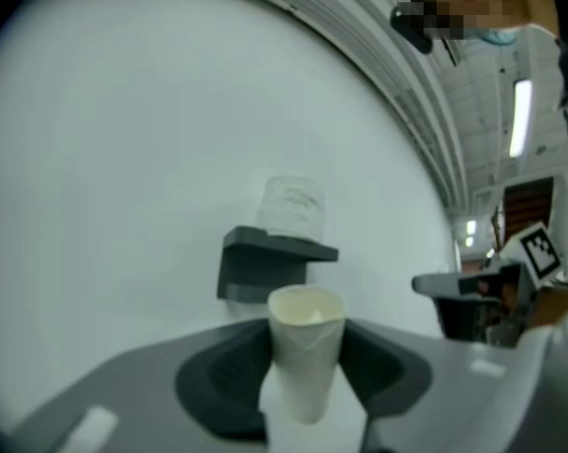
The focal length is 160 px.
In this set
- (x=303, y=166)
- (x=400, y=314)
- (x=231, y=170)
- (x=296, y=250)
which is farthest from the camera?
(x=400, y=314)

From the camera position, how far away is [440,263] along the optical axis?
1215mm

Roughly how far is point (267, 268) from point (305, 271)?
86 mm

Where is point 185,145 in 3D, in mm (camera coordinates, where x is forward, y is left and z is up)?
(251, 171, 140)

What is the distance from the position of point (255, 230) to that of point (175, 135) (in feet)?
0.78

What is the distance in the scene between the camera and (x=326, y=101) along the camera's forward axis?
0.53 meters

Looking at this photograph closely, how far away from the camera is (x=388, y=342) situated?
55mm

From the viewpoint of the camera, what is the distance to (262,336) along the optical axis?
3.43 inches

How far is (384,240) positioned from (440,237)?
1695 mm

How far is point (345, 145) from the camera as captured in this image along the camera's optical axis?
0.52 meters

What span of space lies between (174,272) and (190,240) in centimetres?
5.2

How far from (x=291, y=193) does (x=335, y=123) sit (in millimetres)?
476

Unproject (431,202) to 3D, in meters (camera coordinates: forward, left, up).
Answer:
(1.378, -1.616, 0.297)

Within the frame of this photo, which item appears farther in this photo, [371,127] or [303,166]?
[371,127]

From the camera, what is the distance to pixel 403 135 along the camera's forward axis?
1.23m

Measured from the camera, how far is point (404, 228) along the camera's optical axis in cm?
68.5

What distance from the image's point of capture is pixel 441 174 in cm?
167.3

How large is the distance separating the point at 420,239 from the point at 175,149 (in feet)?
4.09

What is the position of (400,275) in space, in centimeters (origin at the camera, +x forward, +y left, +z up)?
(56.4, -48.9, -20.6)

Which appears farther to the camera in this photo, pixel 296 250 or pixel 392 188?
pixel 392 188

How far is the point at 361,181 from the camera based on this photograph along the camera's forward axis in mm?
522

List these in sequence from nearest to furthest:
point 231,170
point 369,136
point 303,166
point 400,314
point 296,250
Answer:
1. point 296,250
2. point 231,170
3. point 303,166
4. point 400,314
5. point 369,136

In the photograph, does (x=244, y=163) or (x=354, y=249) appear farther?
(x=354, y=249)
